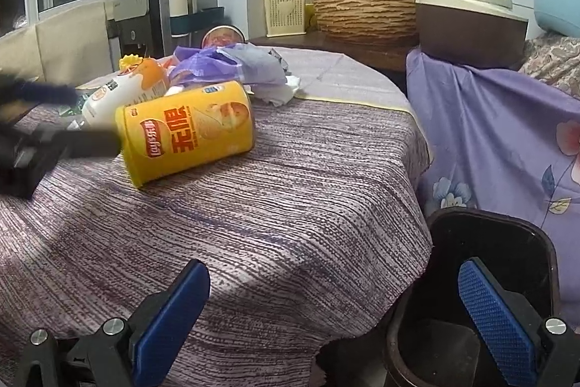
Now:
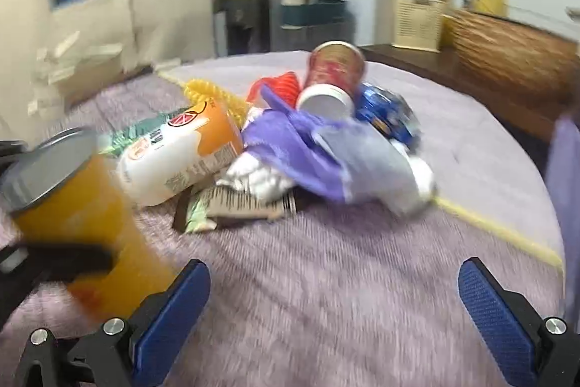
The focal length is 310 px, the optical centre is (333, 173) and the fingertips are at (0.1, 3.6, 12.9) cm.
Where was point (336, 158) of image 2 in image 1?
[233, 59]
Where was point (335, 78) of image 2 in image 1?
[224, 43]
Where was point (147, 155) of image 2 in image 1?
[106, 95]
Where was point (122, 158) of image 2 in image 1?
[86, 104]
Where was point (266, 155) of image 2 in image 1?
[186, 81]
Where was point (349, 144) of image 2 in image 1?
[241, 52]
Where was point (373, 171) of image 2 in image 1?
[258, 65]
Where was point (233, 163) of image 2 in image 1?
[165, 94]
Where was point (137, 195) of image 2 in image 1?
[101, 122]
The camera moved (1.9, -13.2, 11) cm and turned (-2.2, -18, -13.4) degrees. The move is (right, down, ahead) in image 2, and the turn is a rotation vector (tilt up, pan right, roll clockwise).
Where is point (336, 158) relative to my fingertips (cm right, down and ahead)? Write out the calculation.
Same point in image 1: (233, 59)
Lens distortion: too large to triangulate
Estimated depth ~ 19.5 cm
Right of the camera = (x - centre x) * depth / focal length = (336 - 333) * 19.5 / 310 = 0.2 cm
Down from the camera = (y - centre y) * depth / focal length = (158 - 173) * 19.5 / 310 = -0.9 cm
From the fingertips = (right, down, depth) - fingertips = (0.2, -0.9, 19.5) - (0.1, 3.6, 12.9) = (0.1, -4.5, 6.6) cm
Between the fingers? no
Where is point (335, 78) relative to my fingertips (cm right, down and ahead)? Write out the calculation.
Same point in image 1: (224, 43)
Lens distortion: too large to triangulate
Estimated depth ~ 34.6 cm
Right of the camera ~ 0.2 cm
Down from the camera ~ -11.0 cm
From the fingertips = (right, down, depth) - fingertips = (0.2, -11.0, 34.6) - (0.1, 3.6, 12.9) = (0.1, -14.6, 21.7) cm
Between the fingers? no
